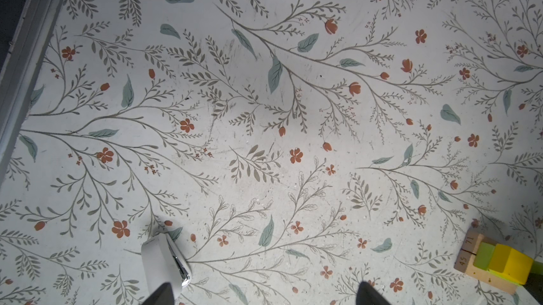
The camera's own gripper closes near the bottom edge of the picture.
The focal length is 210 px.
Question: For alignment with the green block seen at (x=487, y=248), what lateral step should the arm take? Roughly is fine.
Answer: 11 in to the right

Question: Tell me whether the yellow cube is left or right of the end effector.
Answer: right

Question: After a 10 in push forward along its pointing axis, is the end effector still shy of the green block seen at (x=487, y=248)?
Answer: no

Question: Going 1.7 in along the direction the fingers point: short of the yellow cube still?
Answer: yes

